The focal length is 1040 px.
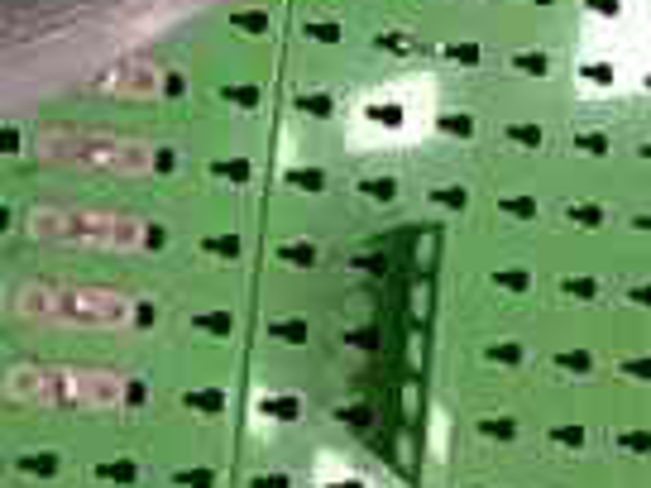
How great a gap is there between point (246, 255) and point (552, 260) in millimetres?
212

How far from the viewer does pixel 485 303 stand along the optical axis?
72.0 cm

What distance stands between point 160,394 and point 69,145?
170 millimetres

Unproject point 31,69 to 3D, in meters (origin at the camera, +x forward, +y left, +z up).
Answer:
(0.113, 0.033, 0.020)

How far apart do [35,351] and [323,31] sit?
0.934 ft

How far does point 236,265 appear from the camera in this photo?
0.68m

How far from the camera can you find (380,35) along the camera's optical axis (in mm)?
701

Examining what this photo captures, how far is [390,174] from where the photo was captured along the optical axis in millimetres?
702

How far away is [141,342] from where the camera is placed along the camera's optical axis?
2.180ft

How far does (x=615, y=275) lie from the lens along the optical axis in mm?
742

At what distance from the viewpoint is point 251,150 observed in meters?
0.68

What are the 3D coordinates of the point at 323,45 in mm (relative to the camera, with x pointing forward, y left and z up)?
(689, 3, 134)

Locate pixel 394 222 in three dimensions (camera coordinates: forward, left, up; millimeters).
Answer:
(705, -44, 16)

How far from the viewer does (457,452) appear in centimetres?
71.8

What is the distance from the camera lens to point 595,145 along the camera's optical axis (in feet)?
2.45
